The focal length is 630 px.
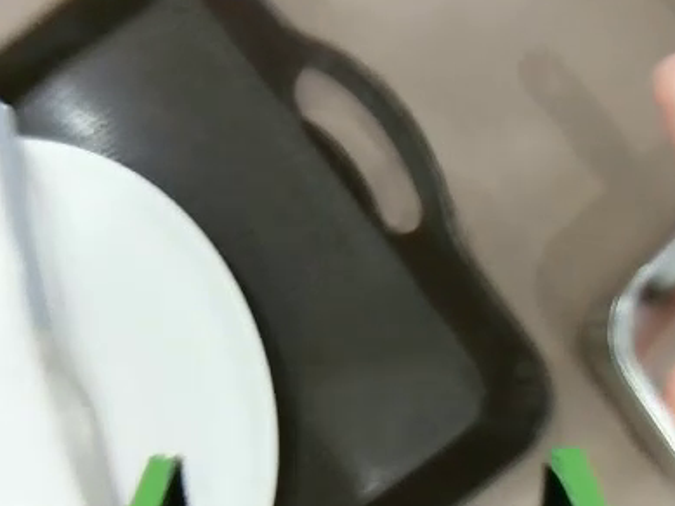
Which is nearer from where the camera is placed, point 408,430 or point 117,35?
point 408,430

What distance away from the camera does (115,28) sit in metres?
0.280

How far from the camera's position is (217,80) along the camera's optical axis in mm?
277

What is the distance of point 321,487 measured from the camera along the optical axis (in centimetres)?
25.0

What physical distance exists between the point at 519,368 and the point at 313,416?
0.286 feet

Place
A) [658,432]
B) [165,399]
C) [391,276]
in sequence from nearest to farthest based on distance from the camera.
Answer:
[658,432] → [165,399] → [391,276]

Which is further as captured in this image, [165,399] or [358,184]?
[358,184]

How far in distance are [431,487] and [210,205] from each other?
5.91 inches

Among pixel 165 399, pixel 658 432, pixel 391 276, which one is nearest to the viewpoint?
pixel 658 432

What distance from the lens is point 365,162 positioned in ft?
0.902

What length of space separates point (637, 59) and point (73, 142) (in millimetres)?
280

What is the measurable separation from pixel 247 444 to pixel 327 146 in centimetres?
13.1

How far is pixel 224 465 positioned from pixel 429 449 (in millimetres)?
85

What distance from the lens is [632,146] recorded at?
280mm

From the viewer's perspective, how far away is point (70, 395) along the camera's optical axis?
0.243 m

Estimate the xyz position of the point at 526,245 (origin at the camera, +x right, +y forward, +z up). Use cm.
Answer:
(8.4, 27.1, 0.4)

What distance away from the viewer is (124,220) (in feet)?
0.821

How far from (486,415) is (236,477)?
106mm

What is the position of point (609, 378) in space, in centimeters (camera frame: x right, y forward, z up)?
(11.5, 24.6, -5.2)

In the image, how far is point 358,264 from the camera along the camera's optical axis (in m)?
0.266

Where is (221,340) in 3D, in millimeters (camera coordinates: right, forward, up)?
(-46, 242, -34)

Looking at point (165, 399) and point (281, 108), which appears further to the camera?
point (281, 108)

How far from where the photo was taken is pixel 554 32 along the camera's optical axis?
289 millimetres
